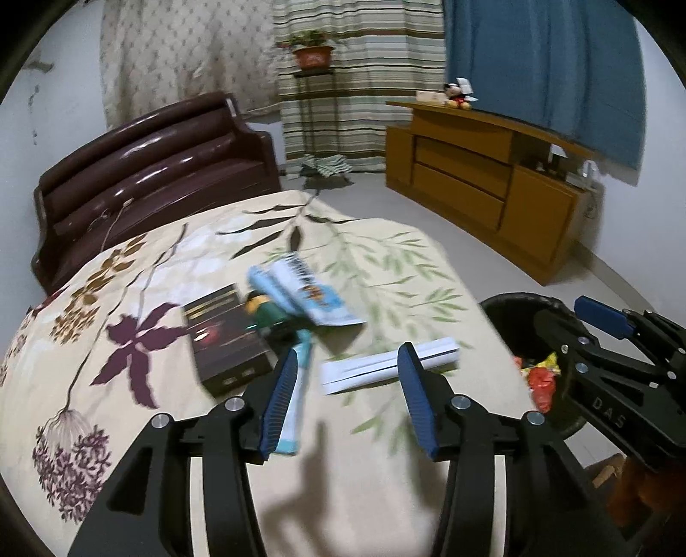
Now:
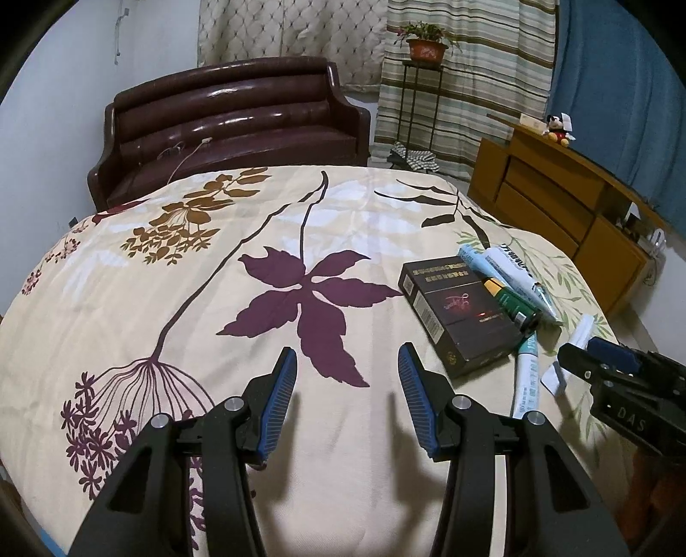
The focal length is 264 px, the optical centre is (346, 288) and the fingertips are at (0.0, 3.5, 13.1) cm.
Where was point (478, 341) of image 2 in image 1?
[212, 365]
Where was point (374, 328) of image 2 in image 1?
[165, 364]
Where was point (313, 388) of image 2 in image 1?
[131, 412]
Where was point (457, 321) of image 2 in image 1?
[201, 349]
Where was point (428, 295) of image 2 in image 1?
[189, 330]
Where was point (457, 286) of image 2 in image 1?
[218, 315]
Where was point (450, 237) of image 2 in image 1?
[255, 260]
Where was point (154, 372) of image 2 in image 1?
[66, 416]
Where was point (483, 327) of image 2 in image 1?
[222, 351]
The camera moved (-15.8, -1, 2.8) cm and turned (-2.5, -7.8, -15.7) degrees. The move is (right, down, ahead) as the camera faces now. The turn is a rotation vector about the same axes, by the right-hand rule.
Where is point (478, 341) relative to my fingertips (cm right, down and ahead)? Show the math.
In image 1: (212, 365)
Lens distortion: too large to triangulate
Depth ≈ 14.3 cm
Right of the camera ≈ 8.0 cm
Down from the camera ≈ 3.2 cm
From the fingertips = (right, down, depth) - fingertips = (8.0, 3.2, 14.3) - (0.0, 3.5, 13.1) = (8.0, -0.3, 1.2) cm
Would closing now pinch that exact spot? no
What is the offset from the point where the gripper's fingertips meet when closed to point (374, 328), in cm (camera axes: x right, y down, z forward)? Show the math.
In image 1: (165, 364)
Lens distortion: too large to triangulate
Depth ≈ 17.3 cm
Right of the camera = (x - centre x) × depth / focal length = (374 - 346) × 17.3 / 264 = 1.8 cm
Down from the camera = (y - centre y) × depth / focal length = (328 - 288) × 17.3 / 264 = 2.6 cm
From the fingertips = (right, down, depth) - fingertips = (1.8, 2.6, 17.3) - (0.0, 3.5, 13.1) = (1.8, -0.9, 4.2) cm
Would closing now pinch that exact spot? no
